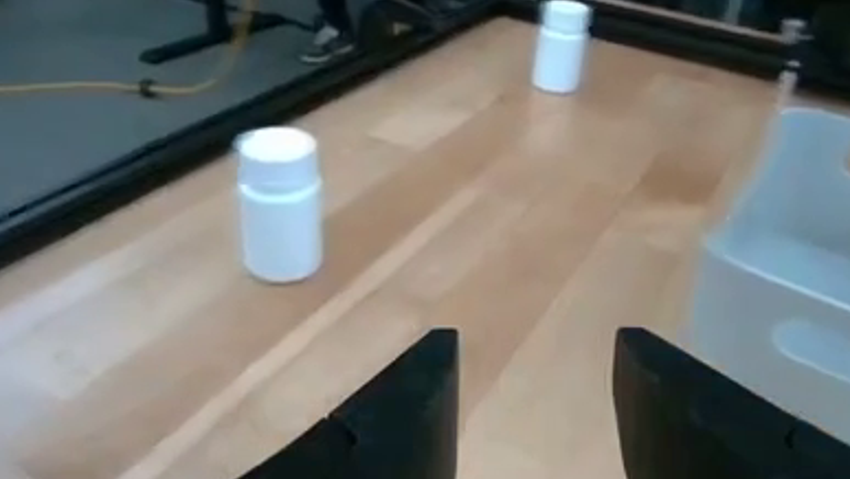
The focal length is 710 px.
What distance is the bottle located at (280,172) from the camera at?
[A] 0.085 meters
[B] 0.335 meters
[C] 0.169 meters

B

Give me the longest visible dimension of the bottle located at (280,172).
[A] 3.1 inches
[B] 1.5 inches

A

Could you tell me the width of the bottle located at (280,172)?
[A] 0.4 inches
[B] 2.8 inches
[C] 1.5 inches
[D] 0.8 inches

C

